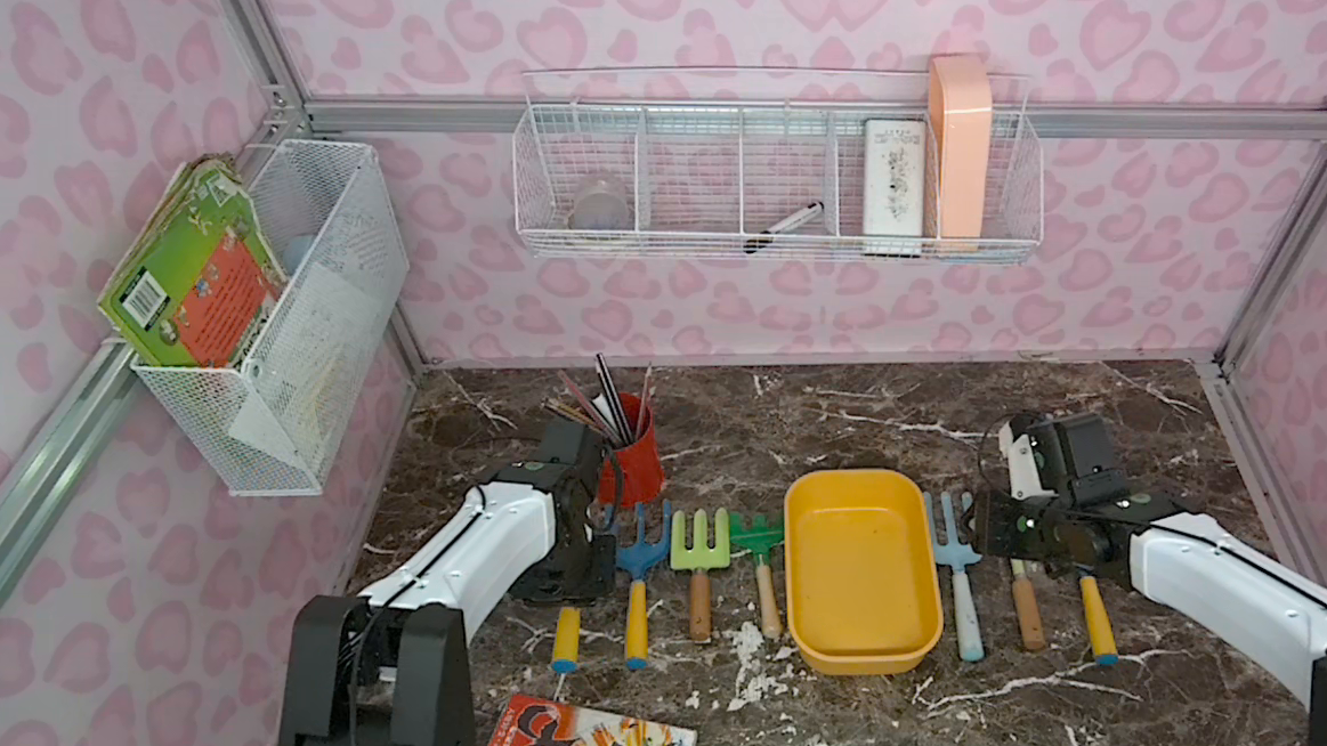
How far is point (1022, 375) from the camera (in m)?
1.221
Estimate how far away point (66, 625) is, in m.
0.683
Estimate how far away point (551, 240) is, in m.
1.026
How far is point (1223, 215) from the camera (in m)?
1.097
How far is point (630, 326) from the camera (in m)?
1.234
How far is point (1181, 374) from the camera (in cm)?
122.0
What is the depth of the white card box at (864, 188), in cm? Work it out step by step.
True size ≈ 14.9 cm
Endpoints: (863, 256), (864, 121)
Size in pixels = sqrt((864 - 863)^2 + (256 - 121)^2) = 135 px
Focal length ≈ 850 px
Depth = focal length * true size / size in pixels = 850 * 14.9 / 135 = 93.8 cm
